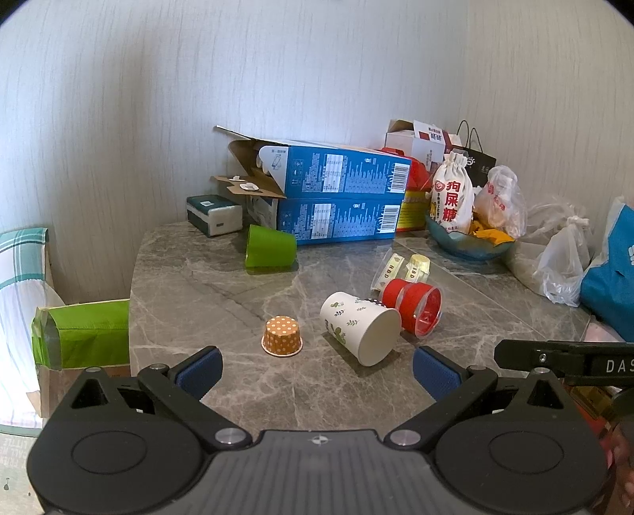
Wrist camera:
Say the depth of the orange dotted cup.
Answer: 13 inches
Let me know the depth of the grey marble table at (221, 317).
Answer: 15 inches
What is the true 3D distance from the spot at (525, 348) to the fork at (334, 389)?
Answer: can't see any fork
From this vantage point, how far off is the green cup?
Answer: 19 inches
Give the pixel coordinates of the white leaf-print paper cup.
Answer: (358, 327)
